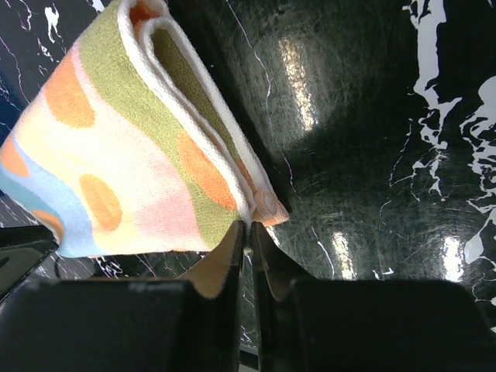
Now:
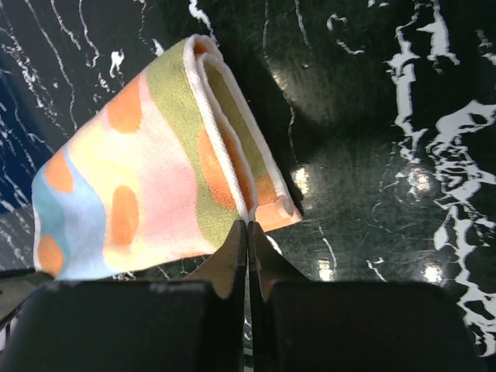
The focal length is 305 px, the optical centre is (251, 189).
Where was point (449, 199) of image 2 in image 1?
[490, 199]
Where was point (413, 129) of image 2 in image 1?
[440, 99]
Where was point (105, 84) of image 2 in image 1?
[47, 52]
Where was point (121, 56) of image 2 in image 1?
[55, 14]
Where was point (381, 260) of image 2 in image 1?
[391, 270]
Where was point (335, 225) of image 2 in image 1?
[332, 227]
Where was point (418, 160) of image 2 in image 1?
[445, 145]
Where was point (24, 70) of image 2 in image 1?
out of view
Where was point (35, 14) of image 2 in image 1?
out of view
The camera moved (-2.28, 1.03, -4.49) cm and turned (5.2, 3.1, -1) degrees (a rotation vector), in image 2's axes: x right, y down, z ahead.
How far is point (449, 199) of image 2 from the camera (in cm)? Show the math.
Match in image 1: (490, 199)
Lens distortion: small
With the camera's turn undone = (490, 199) rotated by (-5.2, -3.1, 1) degrees = (466, 230)
Parallax in y = 230 − 199 = 31 px
Pixels from centre = 230 − 189 = 41 px
Depth = (focal length × move down − pixels from centre × move ahead) ÷ parallax = (305 × 1.03 − 41 × (-4.49)) ÷ 31 = (314.15 − (-184.09)) ÷ 31 = 498.24 ÷ 31 = 16.1 cm
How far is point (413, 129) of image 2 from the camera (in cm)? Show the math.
Match in image 1: (440, 99)
Lens distortion: small
With the camera's turn undone = (440, 99) rotated by (-5.2, -3.1, 1) degrees = (415, 134)
Parallax in y = 134 − 129 = 5 px, too small to triangulate
Depth ≈ 15.2 cm
